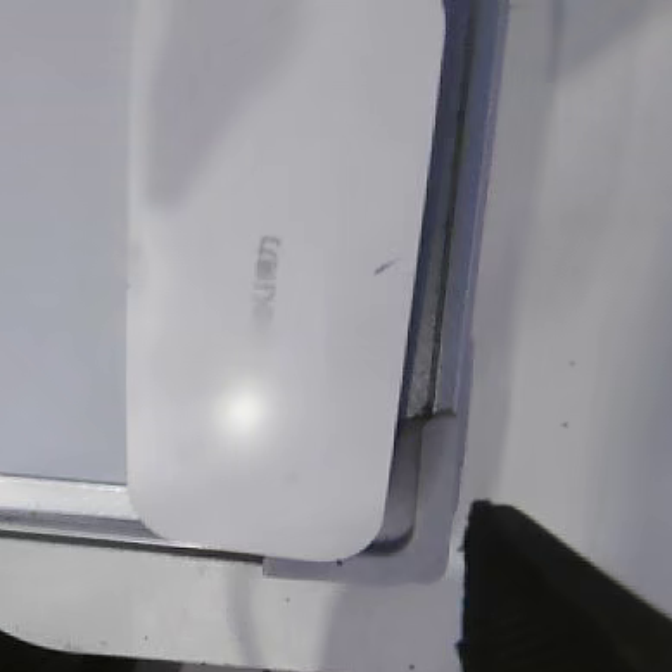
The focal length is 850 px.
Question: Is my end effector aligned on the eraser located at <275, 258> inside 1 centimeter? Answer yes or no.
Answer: No

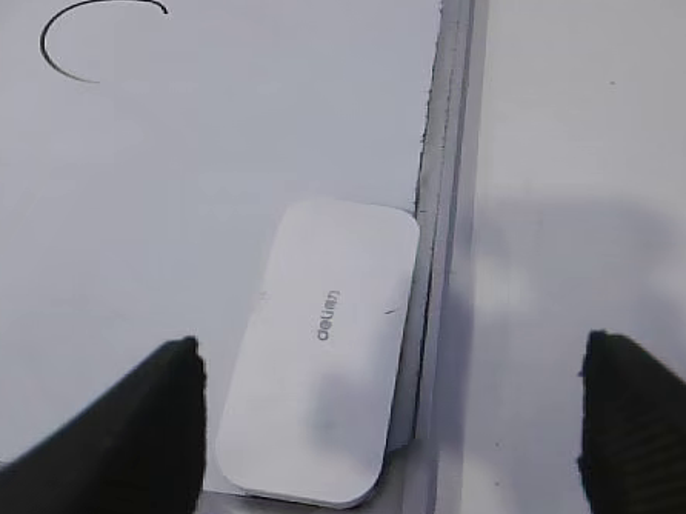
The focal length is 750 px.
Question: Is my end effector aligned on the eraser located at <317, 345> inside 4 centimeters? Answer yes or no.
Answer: No

